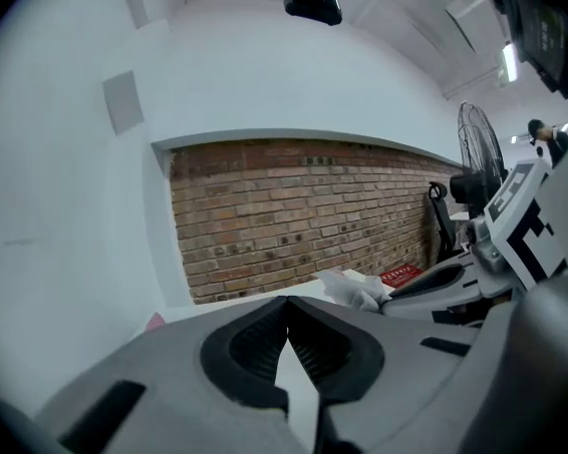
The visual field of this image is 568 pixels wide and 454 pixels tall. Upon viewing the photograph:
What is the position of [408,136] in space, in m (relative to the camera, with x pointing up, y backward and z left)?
(0.703, -0.867, -0.979)

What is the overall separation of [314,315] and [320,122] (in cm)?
82.4

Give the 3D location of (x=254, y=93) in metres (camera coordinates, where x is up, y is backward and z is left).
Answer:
(0.620, -0.556, 0.140)

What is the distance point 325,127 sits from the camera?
656 mm

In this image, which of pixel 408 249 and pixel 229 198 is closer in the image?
pixel 229 198

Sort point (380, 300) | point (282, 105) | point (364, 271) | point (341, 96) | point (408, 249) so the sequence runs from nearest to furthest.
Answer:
point (380, 300) < point (282, 105) < point (341, 96) < point (364, 271) < point (408, 249)

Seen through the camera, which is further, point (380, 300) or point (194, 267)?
point (194, 267)

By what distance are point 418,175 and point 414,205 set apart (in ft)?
1.07

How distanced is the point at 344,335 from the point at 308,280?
797 millimetres

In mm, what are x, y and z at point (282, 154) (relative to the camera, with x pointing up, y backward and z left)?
(385, -754, 9)

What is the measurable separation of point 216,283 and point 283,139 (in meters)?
0.82

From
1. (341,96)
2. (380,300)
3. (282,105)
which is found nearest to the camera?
(380,300)

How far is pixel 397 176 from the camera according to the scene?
99.7cm

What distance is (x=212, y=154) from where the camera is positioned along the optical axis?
0.66 metres

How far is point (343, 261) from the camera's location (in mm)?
861

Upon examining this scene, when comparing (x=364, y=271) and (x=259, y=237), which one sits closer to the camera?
(x=259, y=237)

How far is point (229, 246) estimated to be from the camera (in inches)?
27.31

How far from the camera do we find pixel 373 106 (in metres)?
0.76

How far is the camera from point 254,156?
0.72 metres

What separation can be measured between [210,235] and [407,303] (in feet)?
2.38

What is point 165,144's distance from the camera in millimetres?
510

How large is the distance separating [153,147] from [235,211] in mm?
473

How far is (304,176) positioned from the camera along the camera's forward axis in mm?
789
